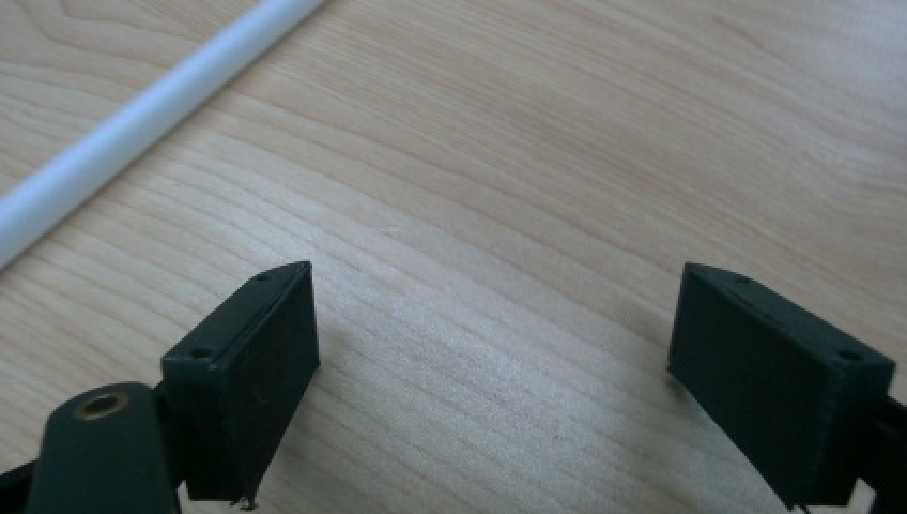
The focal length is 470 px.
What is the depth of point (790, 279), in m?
0.114
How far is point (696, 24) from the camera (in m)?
0.153
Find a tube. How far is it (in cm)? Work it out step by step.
Pixel: (137, 118)
Edges: (132, 96), (163, 135)
Size in pixels = √((163 - 132)² + (135 - 96)²) = 50 px
Actual size ≈ 1.5 cm
Distance = focal length × actual size / size in pixels = 470 × 1.5 / 50 = 14.1 cm
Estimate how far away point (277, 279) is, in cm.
8.1
